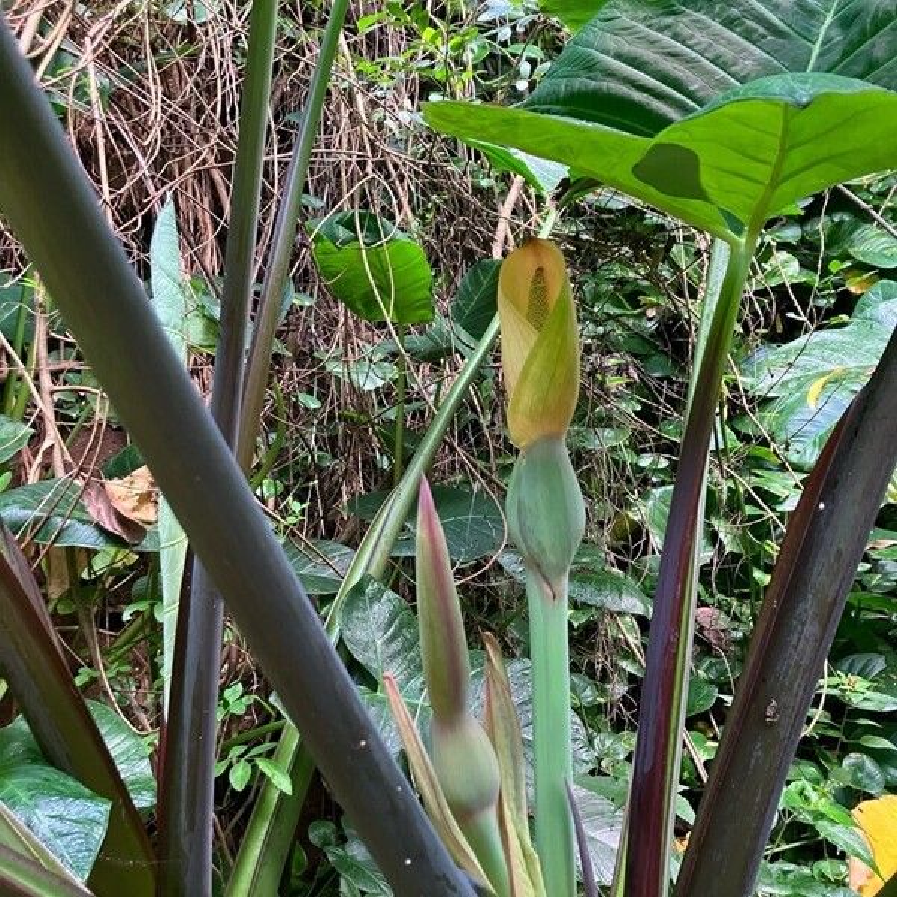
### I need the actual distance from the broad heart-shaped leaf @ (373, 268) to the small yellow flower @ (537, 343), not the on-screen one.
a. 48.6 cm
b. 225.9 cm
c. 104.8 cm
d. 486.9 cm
a.

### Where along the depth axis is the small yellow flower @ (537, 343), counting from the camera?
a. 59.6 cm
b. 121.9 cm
a.

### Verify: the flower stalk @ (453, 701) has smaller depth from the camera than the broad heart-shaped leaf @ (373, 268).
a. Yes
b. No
a.

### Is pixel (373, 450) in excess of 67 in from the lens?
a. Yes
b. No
b.

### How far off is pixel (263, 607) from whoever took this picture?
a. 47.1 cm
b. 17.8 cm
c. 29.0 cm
a.

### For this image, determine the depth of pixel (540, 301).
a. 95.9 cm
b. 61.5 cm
b.

